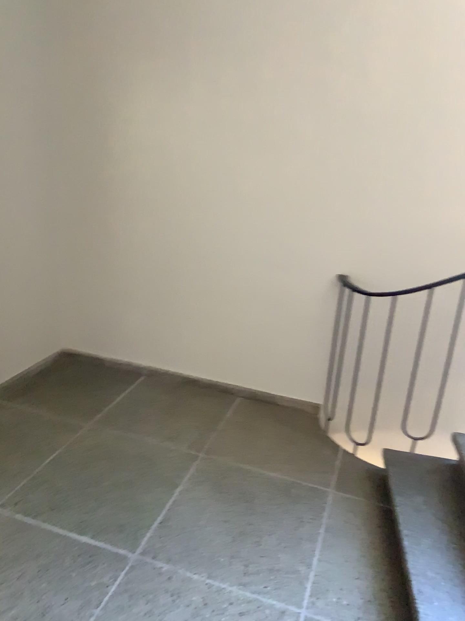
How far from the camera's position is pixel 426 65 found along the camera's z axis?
2.50m

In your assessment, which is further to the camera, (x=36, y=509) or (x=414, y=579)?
(x=36, y=509)

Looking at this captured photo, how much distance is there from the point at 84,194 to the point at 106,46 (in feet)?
2.86

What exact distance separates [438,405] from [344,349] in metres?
0.59

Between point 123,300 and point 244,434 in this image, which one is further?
point 123,300

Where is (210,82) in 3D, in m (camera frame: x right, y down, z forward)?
(-0.11, -1.22, 2.84)

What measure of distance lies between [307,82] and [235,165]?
579 millimetres

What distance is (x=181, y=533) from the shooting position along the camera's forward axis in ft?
7.05

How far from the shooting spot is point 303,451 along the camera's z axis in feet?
9.16

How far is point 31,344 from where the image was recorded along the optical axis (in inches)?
131

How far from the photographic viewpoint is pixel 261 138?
2840 mm

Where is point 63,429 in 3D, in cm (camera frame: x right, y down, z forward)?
(-91, 68, 279)

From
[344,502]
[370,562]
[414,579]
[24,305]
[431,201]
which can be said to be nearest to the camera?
[414,579]

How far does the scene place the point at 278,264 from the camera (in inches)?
119

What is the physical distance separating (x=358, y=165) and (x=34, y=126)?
187 centimetres

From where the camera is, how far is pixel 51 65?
120 inches

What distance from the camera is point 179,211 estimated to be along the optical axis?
3113mm

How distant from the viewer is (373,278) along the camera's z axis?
2871 millimetres

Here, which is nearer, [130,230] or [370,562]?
[370,562]

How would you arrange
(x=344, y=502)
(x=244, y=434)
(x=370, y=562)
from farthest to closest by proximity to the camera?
(x=244, y=434) > (x=344, y=502) > (x=370, y=562)

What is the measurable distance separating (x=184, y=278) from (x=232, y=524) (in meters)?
1.52

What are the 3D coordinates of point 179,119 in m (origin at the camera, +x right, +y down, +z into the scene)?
(-0.30, -1.06, 2.95)

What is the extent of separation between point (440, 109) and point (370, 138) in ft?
1.15
